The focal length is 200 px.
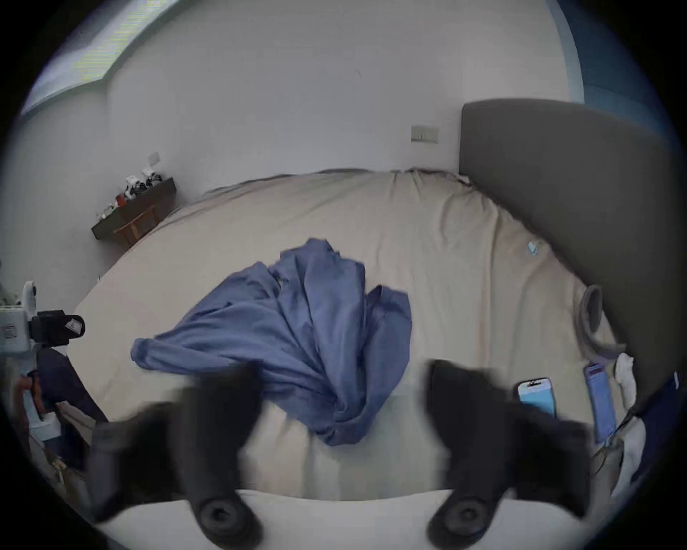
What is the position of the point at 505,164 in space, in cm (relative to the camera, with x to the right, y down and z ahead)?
(71.4, -49.1, 62.1)

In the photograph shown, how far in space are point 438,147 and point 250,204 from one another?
1184mm

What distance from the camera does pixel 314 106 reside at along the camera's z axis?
3.149 feet

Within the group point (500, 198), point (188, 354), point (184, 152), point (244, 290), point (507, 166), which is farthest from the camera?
point (184, 152)

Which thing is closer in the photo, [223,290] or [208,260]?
[223,290]

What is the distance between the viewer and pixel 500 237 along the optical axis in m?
0.51

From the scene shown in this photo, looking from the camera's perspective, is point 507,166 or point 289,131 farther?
point 289,131

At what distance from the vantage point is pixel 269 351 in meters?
0.28

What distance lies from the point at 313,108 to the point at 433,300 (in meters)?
1.29

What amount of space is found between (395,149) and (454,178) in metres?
0.41

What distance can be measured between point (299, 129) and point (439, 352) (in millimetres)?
1377

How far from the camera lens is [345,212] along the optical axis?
68.1 cm

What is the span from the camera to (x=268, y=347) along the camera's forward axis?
11.36 inches

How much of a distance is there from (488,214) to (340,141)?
0.97m

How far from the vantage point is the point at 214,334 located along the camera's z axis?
0.31 m

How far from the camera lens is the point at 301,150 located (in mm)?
1156

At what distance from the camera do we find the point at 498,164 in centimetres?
67.4

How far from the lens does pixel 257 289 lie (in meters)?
0.40

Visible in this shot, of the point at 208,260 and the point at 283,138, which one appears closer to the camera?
the point at 208,260

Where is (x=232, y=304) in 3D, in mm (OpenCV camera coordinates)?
(-217, 58, 358)

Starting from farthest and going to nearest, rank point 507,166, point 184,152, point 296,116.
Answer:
point 184,152
point 296,116
point 507,166

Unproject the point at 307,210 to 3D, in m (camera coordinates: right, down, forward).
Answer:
(-0.133, -0.240, 0.723)

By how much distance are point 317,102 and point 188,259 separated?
1136 mm
